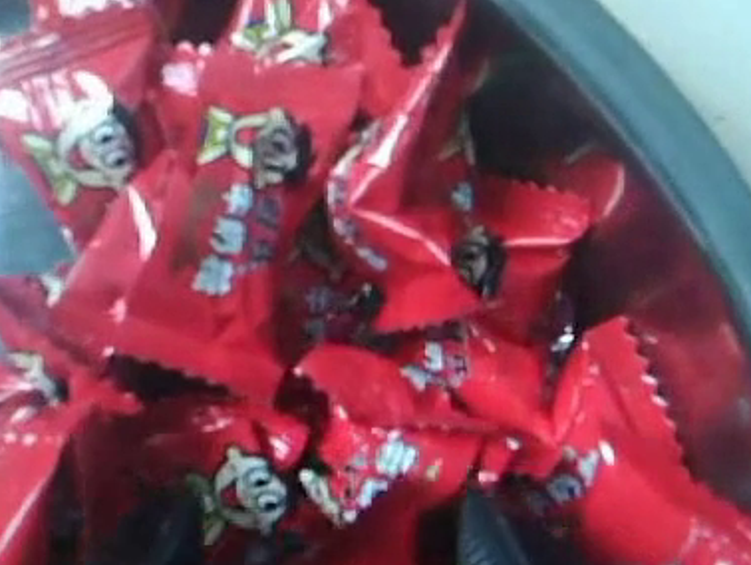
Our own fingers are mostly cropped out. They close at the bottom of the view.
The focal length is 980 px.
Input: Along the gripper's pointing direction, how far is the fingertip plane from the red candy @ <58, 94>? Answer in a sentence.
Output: Ignoring sideways offset, the red candy @ <58, 94> is ahead of the fingertips along the approach axis by 3.3 cm.
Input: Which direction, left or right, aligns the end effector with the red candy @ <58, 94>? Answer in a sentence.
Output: To grasp the red candy @ <58, 94>, the jaws have to slide left.
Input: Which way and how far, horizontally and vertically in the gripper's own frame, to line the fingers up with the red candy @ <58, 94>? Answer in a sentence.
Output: The in-plane displacement from the gripper axis to the red candy @ <58, 94> amounts to 3.7 cm left and 5.1 cm up.
